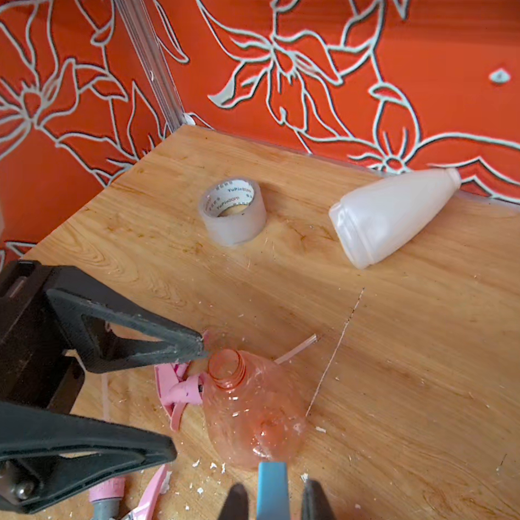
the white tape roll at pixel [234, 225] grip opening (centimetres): 8.7
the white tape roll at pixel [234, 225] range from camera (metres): 0.515
